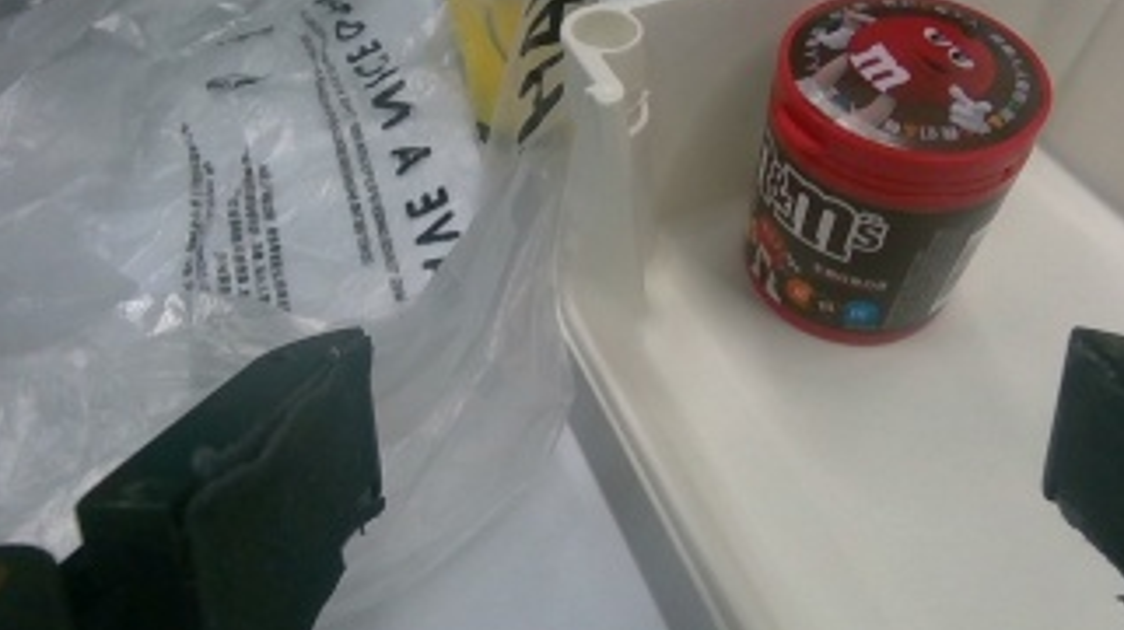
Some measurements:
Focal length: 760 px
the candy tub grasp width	58 mm
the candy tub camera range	166 mm
